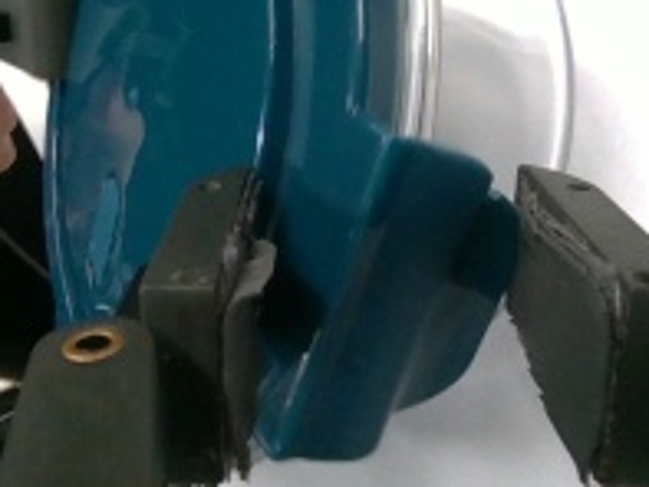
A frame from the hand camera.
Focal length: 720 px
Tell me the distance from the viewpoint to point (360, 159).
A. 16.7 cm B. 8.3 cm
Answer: B
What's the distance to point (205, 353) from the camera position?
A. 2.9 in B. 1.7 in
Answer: A
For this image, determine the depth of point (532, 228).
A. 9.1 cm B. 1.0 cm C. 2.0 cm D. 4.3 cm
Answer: A
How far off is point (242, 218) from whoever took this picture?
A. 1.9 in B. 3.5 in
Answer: B
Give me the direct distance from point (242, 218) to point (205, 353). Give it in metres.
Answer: 0.021 m.
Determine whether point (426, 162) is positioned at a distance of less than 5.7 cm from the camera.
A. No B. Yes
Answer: A
